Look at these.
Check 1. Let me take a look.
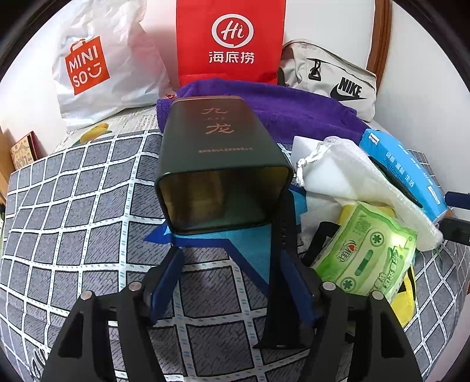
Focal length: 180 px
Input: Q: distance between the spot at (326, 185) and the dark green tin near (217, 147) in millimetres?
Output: 80 mm.
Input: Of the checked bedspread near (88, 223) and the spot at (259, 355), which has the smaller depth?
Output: The spot at (259, 355).
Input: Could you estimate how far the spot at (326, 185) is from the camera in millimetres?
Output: 116 mm.
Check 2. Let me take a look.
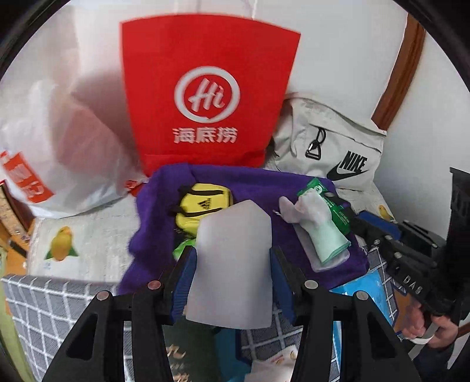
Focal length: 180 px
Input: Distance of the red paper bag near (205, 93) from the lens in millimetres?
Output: 205 mm.
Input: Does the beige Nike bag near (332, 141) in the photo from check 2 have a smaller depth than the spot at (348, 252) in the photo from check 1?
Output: Nope.
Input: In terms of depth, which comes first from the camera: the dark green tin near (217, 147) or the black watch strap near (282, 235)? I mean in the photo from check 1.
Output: The dark green tin.
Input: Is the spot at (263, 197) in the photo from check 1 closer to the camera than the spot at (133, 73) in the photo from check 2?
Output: Yep.
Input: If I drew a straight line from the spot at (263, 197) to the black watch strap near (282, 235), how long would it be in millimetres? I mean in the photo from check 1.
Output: 30 mm.
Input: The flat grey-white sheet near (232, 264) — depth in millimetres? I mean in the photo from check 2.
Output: 103 mm.
